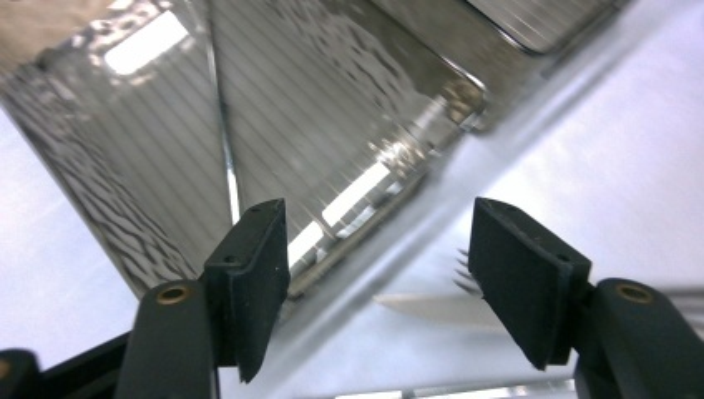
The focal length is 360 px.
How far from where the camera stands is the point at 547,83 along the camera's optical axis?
239 mm

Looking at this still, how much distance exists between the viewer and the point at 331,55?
235 mm

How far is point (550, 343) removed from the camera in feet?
0.24

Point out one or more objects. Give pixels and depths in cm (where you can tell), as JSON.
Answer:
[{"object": "knife blade", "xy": [432, 306], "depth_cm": 17.4}, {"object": "fork", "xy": [470, 285]}]

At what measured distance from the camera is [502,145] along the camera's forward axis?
0.23m

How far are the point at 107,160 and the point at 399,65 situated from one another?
0.18m

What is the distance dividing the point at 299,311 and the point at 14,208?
188mm

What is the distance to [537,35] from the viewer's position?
0.817ft

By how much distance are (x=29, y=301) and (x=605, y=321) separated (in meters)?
0.27

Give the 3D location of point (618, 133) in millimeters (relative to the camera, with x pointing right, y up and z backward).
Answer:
(169, 42, -227)

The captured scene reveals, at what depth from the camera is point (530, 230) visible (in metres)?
0.08

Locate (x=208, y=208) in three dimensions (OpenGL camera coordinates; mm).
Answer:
(-85, -5, -214)

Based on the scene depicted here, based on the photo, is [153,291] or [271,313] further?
[271,313]

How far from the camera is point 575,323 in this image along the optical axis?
0.07 m

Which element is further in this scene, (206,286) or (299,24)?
(299,24)

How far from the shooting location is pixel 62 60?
0.25 meters

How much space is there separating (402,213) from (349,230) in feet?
0.25

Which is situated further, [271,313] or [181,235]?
[181,235]
